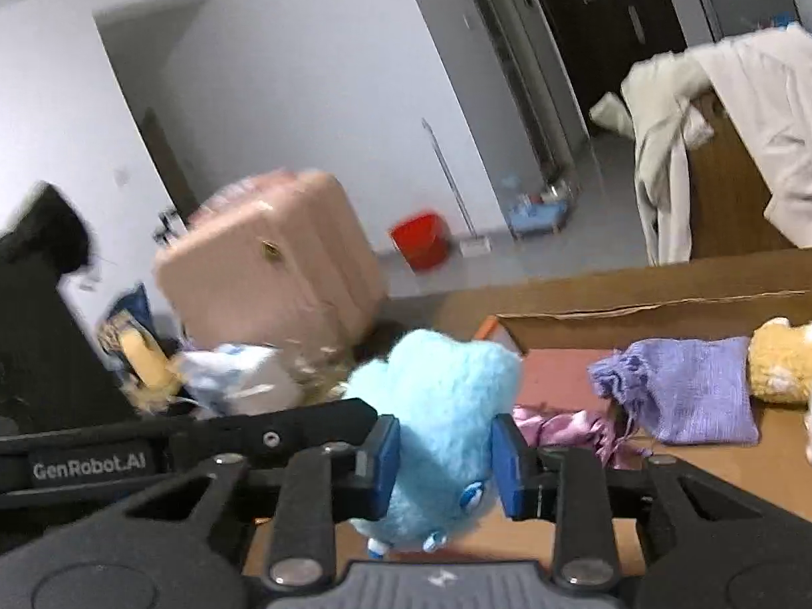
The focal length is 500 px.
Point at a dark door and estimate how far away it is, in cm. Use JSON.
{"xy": [610, 4], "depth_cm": 357.8}
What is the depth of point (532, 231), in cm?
287.7
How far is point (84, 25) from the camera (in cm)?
192.4
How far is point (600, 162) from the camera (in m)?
3.64
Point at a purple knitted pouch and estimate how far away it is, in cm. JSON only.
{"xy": [689, 389], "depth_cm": 31.2}
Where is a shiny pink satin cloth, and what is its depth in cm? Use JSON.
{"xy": [556, 421], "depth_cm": 32.6}
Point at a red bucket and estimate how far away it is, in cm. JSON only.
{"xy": [419, 240], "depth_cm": 297.0}
